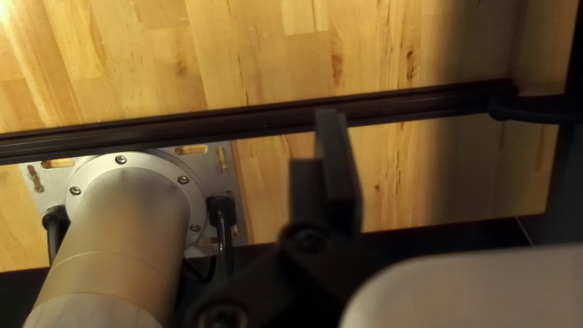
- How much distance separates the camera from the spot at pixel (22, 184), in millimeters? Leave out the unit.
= 496
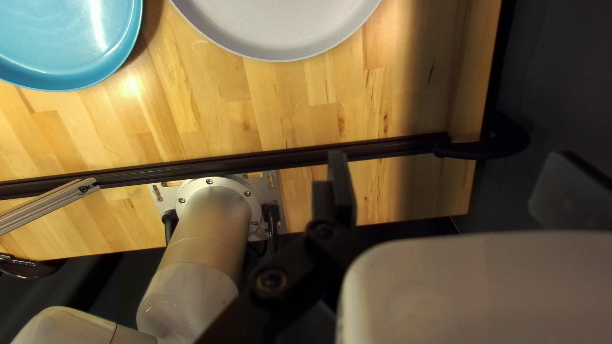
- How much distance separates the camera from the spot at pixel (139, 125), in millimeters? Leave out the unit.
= 444
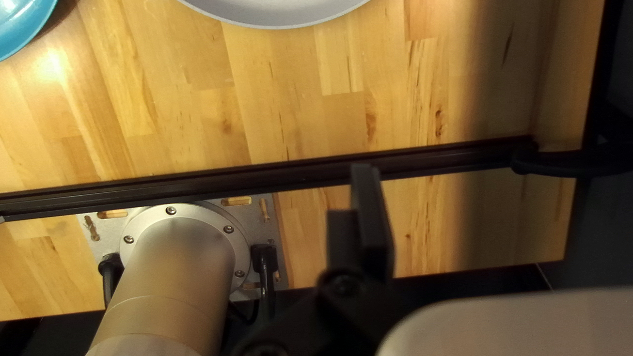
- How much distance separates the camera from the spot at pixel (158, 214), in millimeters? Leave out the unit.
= 478
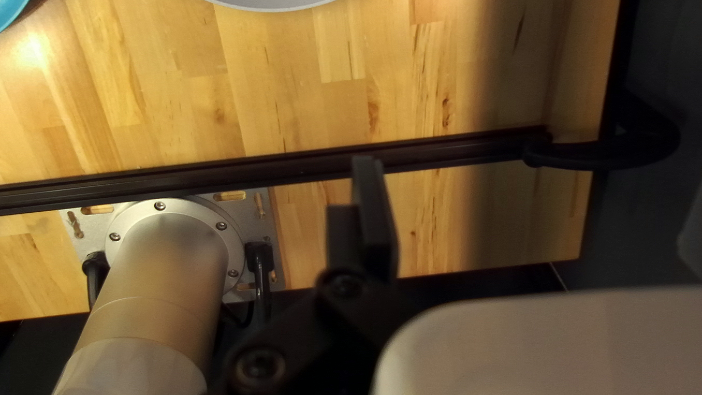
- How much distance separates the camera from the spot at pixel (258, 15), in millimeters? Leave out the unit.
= 399
